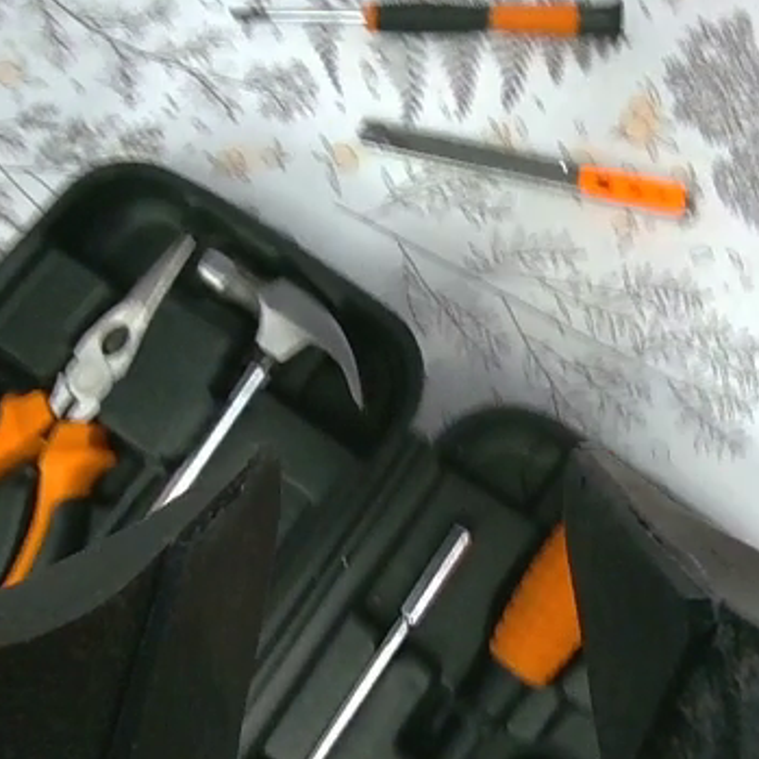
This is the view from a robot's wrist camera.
Because of the longer screwdriver at (533, 644), which side of the frame is the safe lane, left or right?
left
An instruction says 'move ___ from the small screwdriver at (399, 18) to reach the longer screwdriver at (533, 644)' in the camera's view. Which word would make it wrong, right or left?
left
